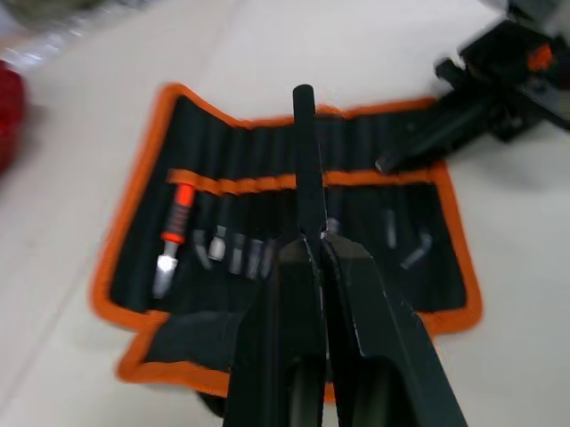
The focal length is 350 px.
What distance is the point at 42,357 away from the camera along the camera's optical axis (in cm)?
22.5

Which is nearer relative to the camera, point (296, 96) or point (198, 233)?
point (296, 96)

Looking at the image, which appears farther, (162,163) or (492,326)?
(162,163)

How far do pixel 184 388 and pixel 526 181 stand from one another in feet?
0.753

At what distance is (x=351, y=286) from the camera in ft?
0.223

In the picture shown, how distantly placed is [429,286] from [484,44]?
0.150 meters

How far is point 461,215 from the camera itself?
0.674ft

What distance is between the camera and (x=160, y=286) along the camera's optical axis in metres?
0.229

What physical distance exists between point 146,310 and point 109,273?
0.127ft

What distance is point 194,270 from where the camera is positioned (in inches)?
9.08

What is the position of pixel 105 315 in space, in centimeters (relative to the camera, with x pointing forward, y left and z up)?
(22.4, 11.5, -6.7)

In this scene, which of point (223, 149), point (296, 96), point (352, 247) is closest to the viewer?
point (352, 247)

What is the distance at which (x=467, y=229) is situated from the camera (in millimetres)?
200

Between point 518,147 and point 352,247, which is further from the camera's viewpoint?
point 518,147

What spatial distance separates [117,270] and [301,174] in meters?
0.175

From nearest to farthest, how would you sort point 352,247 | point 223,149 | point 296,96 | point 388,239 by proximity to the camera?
point 352,247
point 296,96
point 388,239
point 223,149

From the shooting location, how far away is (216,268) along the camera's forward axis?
228mm

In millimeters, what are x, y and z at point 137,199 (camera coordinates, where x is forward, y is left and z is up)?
(257, 108, 9)

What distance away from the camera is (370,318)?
0.062 metres

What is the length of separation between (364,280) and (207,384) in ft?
0.475

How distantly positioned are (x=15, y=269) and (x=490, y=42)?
377 mm

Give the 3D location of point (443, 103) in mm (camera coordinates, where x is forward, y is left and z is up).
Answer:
(238, -109, 74)

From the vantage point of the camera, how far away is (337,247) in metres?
0.083
